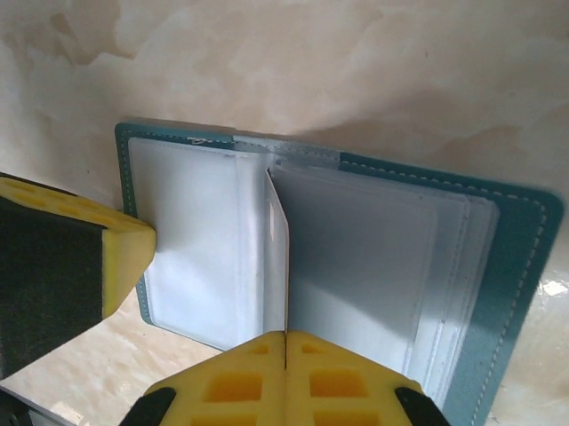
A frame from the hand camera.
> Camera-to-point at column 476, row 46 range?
91 millimeters
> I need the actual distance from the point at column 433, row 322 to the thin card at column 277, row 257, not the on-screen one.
61 millimeters
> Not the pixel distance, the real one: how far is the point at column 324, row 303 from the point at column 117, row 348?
149 millimeters
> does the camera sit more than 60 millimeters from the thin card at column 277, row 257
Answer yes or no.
yes
